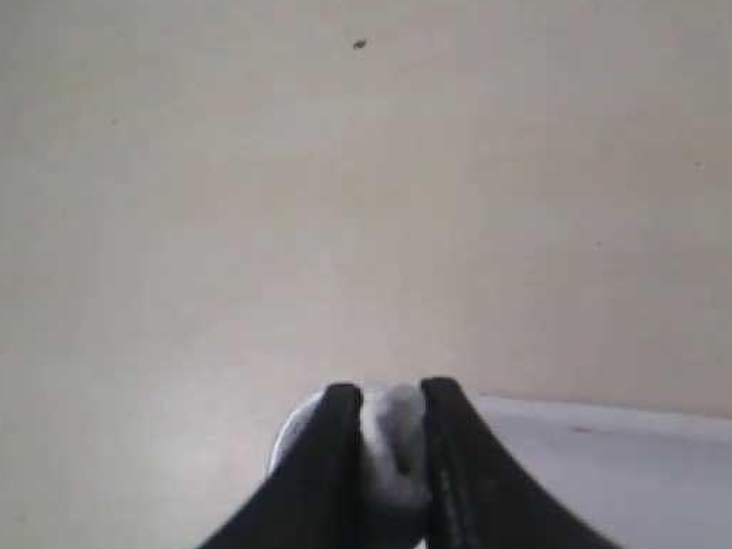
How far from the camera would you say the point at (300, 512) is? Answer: 8 centimetres
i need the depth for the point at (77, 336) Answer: 39 centimetres
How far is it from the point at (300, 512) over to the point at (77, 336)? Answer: 35 centimetres
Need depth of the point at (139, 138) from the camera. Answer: 42 centimetres
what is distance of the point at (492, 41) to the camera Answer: 30 centimetres
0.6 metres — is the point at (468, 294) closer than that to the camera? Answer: yes
